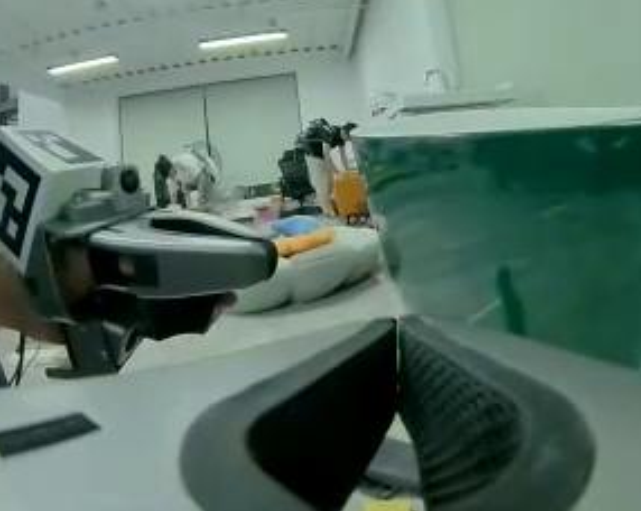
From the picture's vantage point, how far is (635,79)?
58.2cm

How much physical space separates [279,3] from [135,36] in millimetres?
1847

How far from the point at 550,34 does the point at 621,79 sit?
38.3 cm

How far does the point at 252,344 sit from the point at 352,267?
0.545 m

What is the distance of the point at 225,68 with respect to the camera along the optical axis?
14.229 ft

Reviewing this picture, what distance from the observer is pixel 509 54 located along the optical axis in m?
1.125

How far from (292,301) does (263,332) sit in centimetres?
24.3

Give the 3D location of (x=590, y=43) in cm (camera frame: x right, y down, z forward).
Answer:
(83.1, -61.2, 68.6)

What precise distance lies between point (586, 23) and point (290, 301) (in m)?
1.603

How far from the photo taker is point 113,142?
4.662 m

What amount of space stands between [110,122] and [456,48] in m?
4.993

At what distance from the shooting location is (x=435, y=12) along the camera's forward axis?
1551 millimetres

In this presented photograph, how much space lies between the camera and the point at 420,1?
161.2cm

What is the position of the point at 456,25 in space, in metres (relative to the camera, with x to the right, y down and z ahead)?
(0.746, -1.292, 1.517)

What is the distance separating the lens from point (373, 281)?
5.558ft

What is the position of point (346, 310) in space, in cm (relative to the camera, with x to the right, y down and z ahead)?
(10.1, 22.5, 144.5)

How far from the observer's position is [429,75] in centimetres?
144.0

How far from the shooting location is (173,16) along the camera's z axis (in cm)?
337.6
